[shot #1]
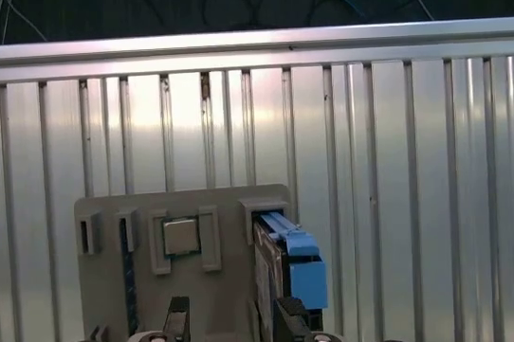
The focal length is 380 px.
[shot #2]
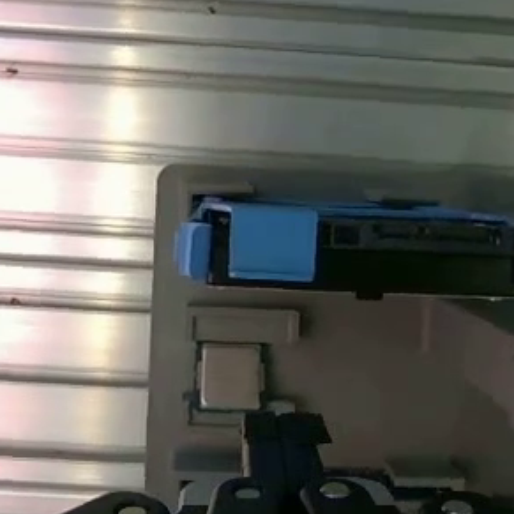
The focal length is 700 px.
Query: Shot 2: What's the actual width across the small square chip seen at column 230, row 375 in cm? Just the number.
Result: 3.3
